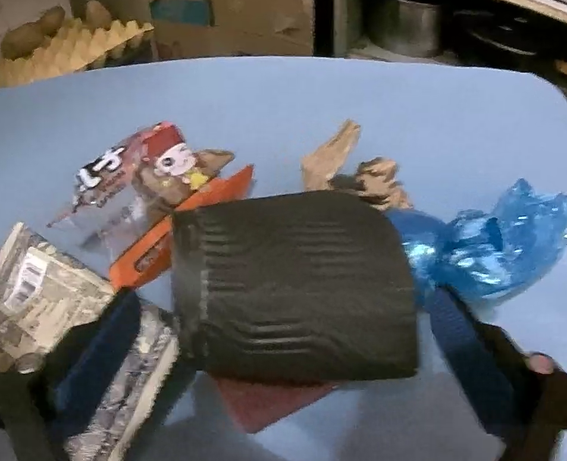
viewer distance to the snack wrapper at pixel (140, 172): 15cm
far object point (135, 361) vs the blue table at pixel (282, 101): The blue table at pixel (282, 101)
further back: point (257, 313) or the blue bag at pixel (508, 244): The blue bag at pixel (508, 244)
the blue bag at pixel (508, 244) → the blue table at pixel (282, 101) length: 20cm
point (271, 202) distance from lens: 12cm
